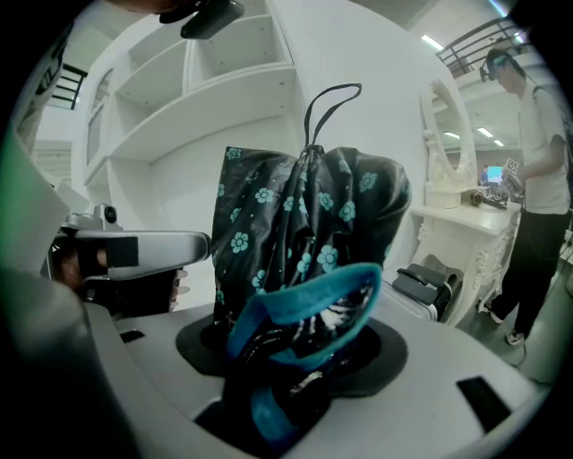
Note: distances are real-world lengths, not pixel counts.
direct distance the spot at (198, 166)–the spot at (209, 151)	7.9 cm
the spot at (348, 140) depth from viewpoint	48.4 cm
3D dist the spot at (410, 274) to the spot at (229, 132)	96.6 cm
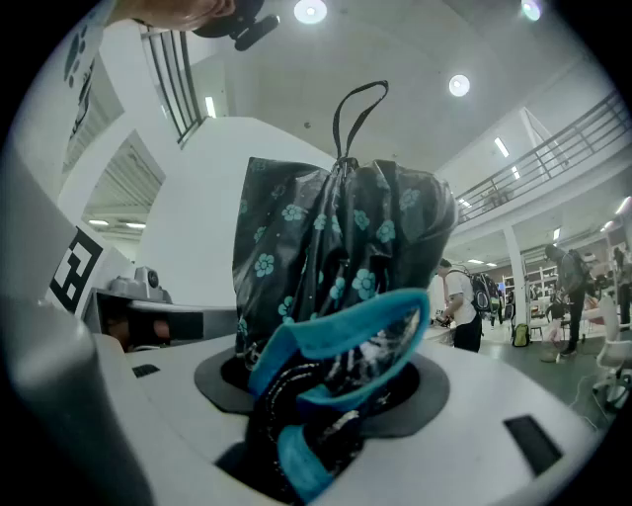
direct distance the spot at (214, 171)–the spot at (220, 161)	13.9 cm
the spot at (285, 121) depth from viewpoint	271.1 cm
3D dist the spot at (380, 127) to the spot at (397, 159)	133.6 cm
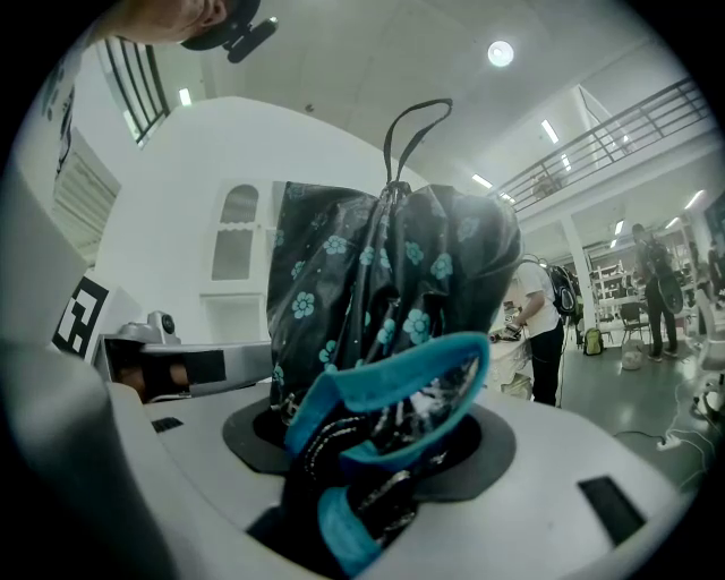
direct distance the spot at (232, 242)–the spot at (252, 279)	20.8 cm
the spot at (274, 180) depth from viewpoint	82.4 cm
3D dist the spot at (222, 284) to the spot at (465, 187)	566.4 cm
